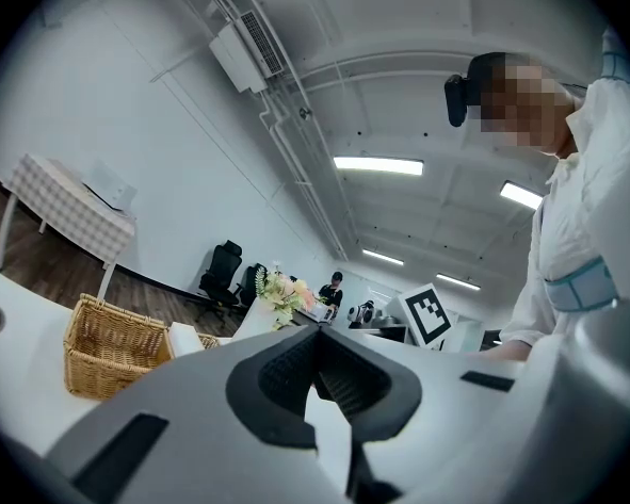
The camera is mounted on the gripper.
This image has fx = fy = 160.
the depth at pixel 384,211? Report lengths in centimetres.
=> about 386.7 cm
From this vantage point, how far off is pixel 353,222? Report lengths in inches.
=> about 150.4 in
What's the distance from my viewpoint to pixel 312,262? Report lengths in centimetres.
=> about 476.8 cm
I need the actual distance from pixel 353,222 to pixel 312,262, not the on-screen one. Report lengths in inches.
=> about 68.1 in
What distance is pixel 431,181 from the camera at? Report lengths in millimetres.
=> about 2380 mm
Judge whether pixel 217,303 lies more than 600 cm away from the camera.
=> no
